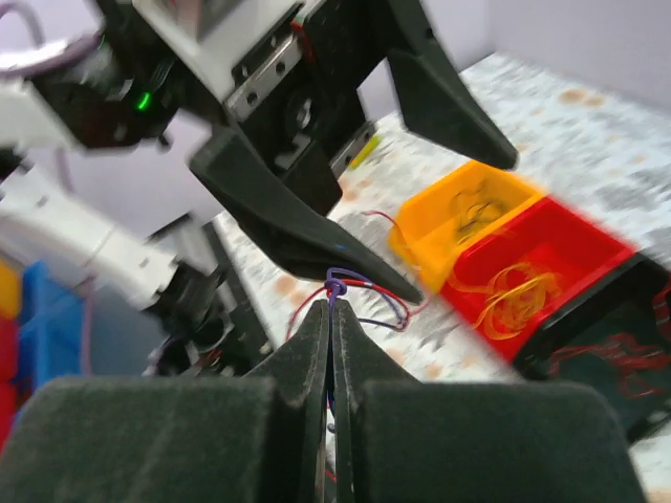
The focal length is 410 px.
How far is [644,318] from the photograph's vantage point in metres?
0.45

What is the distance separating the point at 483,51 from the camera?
912mm

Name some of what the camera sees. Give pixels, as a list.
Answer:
- red cable (389, 293)
- thin purple cable (336, 284)

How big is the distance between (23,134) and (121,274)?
8.12 inches

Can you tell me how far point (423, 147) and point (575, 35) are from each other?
12.55 inches

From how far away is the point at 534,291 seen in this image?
0.50 meters

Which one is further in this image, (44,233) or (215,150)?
(44,233)

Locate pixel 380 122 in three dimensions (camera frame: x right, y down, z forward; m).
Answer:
(0.091, -0.275, 0.845)

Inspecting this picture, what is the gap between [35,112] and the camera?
10.41 inches

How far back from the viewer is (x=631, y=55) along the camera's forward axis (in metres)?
0.64

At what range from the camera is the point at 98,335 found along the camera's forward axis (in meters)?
0.70

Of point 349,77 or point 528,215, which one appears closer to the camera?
point 349,77

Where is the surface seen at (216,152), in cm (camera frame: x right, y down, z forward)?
(-4.6, -4.0, 15.8)

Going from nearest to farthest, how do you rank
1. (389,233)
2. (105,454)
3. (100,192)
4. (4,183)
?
(105,454), (4,183), (389,233), (100,192)

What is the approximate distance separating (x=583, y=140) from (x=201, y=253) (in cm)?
67.4

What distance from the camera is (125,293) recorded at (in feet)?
1.60

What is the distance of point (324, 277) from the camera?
0.724ft

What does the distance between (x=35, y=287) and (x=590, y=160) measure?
34.94 inches
